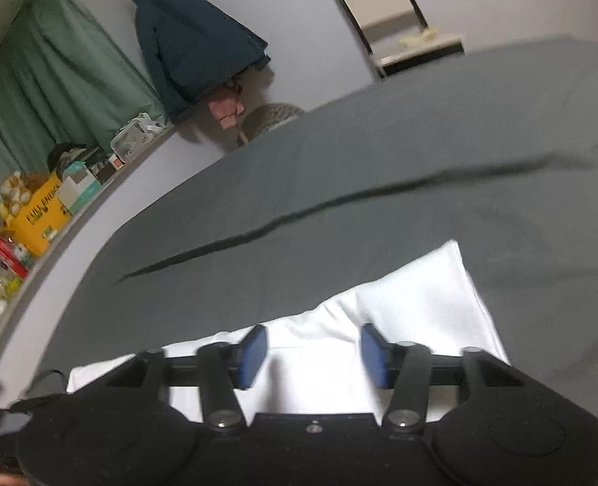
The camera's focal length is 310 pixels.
Prompt: Okay, the spot at pixel 494,169 versus the spot at pixel 197,258: which one's closer to the camera?
1. the spot at pixel 494,169 2. the spot at pixel 197,258
Response: 1

Prompt: In terms of distance to the camera, which is greater: the spot at pixel 139,447 or the spot at pixel 569,166?
1. the spot at pixel 139,447 2. the spot at pixel 569,166
Response: 2

Prompt: How far from the camera would you say the spot at pixel 211,38 is?
1. 167.0 cm 2. 236.0 cm 3. 333.4 cm 4. 118.2 cm
Response: 4

Prompt: Okay, the spot at pixel 407,9 versus the spot at pixel 544,132: which one's closer to the camera?
1. the spot at pixel 407,9 2. the spot at pixel 544,132
Response: 2

Prompt: Tell me the distance between the spot at pixel 544,132 and the spot at pixel 569,166.
1. 2.5 cm 2. 4.2 cm 3. 6.9 cm 4. 11.6 cm
Response: 3

